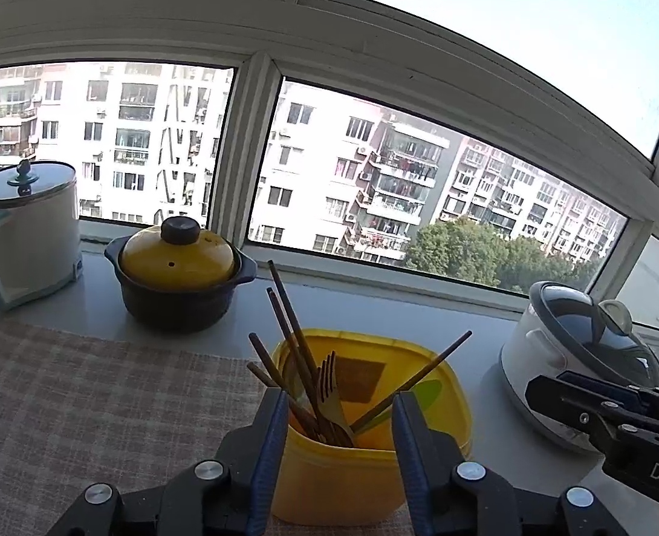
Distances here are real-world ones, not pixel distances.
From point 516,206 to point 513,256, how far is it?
0.115m

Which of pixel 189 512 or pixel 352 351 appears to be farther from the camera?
pixel 352 351

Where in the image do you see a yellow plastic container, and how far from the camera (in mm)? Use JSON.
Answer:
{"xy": [337, 486], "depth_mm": 211}

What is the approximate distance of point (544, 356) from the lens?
15.42 inches

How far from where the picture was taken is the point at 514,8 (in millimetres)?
465

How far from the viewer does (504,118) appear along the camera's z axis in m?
0.504

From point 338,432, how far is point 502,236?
1.912 ft

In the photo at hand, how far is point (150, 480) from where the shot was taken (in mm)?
256

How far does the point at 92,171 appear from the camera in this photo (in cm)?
52.8

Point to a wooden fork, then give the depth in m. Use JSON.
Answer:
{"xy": [329, 384], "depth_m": 0.264}

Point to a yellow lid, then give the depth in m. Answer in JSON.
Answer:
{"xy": [179, 279], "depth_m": 0.388}

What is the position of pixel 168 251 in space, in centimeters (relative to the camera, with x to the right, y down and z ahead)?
(-18.5, -2.2, 40.3)

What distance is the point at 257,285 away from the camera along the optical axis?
0.572 meters

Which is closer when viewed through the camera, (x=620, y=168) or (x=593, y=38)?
(x=593, y=38)

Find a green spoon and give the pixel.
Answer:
[424, 396]

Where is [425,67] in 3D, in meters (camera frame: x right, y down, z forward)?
(0.130, -0.282, 0.455)

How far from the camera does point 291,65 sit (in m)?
0.462

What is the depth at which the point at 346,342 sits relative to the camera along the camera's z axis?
0.290 meters

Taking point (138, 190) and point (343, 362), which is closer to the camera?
point (343, 362)

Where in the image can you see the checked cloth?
(2, 408)

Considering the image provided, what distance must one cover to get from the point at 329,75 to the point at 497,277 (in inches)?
20.94

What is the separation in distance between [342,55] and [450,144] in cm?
24.8
